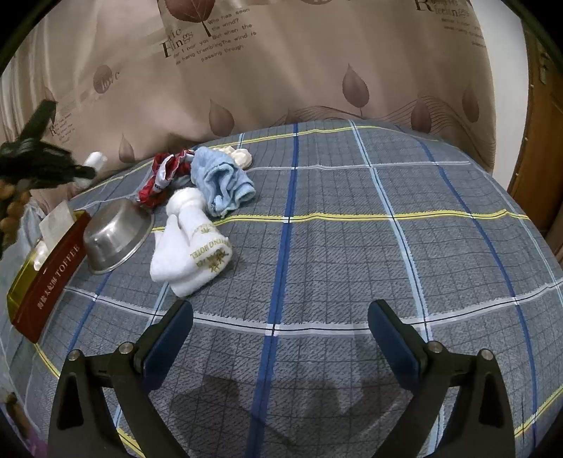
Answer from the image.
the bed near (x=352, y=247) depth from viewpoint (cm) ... 17
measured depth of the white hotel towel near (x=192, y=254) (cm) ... 14
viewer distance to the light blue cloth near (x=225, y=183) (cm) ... 21
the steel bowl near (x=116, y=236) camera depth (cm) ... 21
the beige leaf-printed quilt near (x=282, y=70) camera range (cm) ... 30
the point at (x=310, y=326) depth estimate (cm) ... 13
